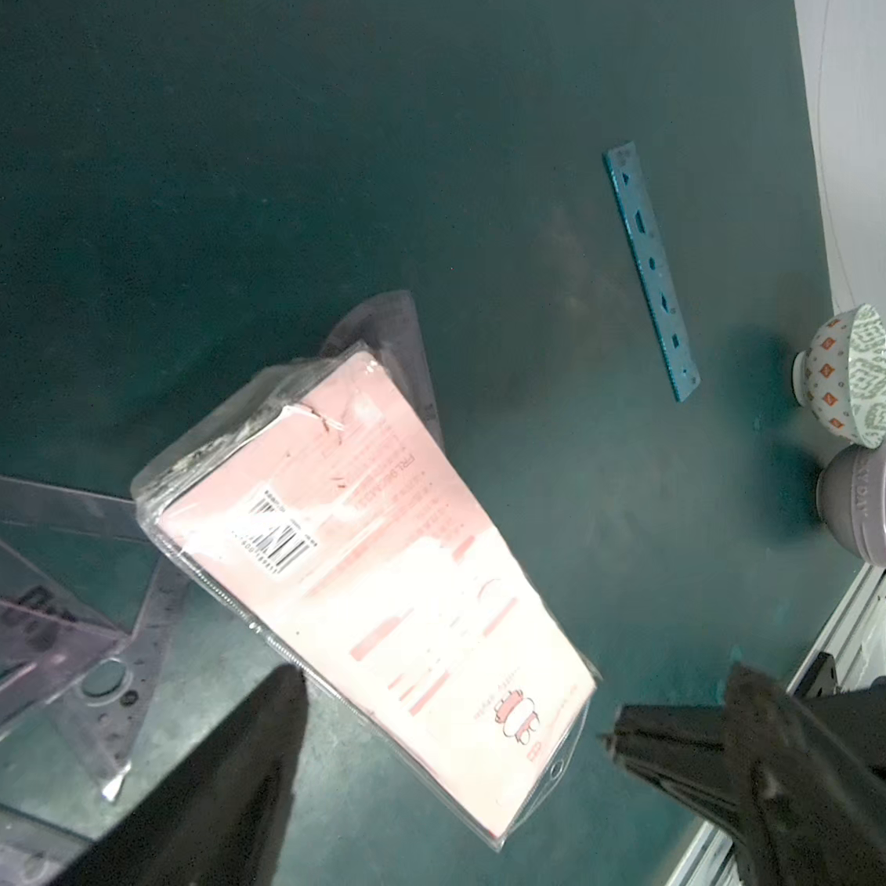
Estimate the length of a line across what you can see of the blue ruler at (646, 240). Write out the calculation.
True size ~ 15.6 cm
Edges: (619, 147), (690, 393)
Size in the image = sqrt((690 - 619)**2 + (393 - 147)**2) = 256 px
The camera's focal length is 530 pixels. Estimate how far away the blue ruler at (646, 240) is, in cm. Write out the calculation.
Depth = focal length * true size / size in the image = 530 * 15.6 / 256 = 32.3 cm
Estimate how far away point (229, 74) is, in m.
0.18
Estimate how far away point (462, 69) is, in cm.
24.4
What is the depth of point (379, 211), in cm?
21.4
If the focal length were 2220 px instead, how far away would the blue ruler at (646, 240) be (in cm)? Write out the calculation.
Depth = focal length * true size / size in the image = 2220 * 15.6 / 256 = 135.3 cm
